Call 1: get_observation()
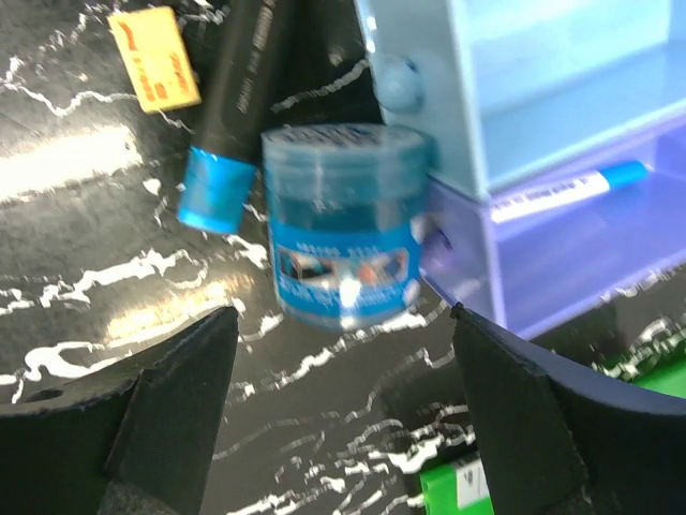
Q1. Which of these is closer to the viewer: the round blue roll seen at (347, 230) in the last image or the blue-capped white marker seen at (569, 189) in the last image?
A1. the round blue roll

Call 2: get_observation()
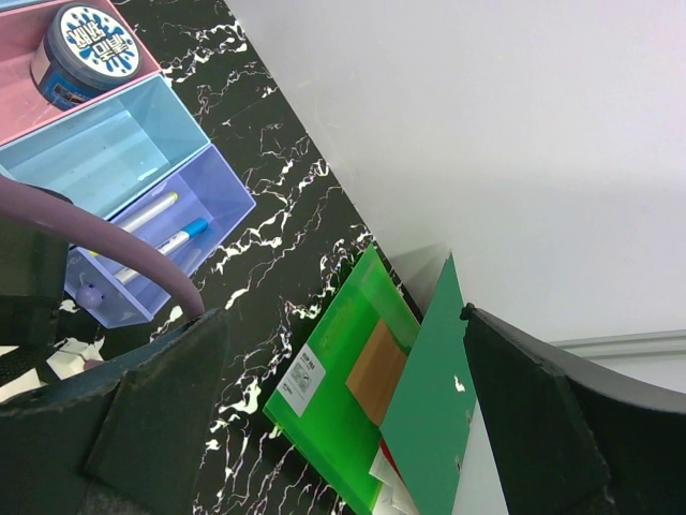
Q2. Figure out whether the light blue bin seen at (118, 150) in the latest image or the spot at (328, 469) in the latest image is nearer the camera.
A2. the light blue bin seen at (118, 150) in the latest image

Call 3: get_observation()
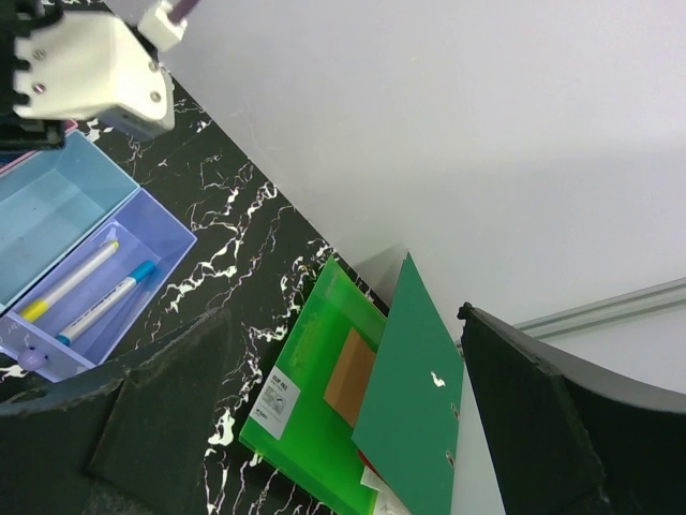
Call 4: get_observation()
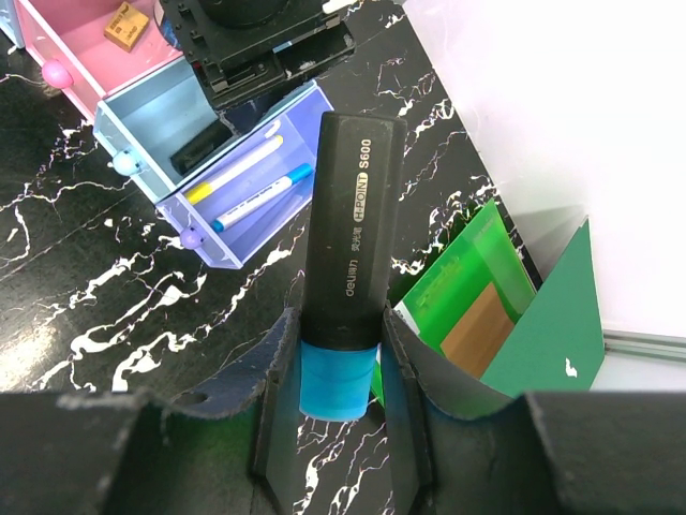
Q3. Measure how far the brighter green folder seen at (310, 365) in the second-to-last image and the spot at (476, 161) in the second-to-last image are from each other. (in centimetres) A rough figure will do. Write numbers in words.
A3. thirty-five centimetres

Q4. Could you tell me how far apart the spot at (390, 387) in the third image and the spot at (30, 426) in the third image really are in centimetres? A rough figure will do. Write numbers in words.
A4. forty-eight centimetres

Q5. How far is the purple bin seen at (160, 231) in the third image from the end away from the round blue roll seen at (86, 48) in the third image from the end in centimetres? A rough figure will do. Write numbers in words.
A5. seventeen centimetres

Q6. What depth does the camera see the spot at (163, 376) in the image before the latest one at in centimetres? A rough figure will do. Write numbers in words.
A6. ten centimetres

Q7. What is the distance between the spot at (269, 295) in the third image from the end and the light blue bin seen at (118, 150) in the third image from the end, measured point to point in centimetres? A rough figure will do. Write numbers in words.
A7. twenty-three centimetres

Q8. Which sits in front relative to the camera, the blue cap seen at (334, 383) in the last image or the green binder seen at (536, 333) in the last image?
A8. the blue cap

